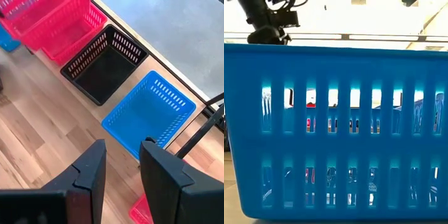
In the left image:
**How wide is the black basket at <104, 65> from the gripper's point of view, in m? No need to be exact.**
Approximately 0.15 meters.

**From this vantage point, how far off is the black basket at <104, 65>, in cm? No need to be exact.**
The depth is 47 centimeters.

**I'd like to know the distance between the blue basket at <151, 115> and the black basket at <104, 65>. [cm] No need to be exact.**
About 16 centimeters.

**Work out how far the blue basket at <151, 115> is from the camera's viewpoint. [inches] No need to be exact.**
About 18 inches.

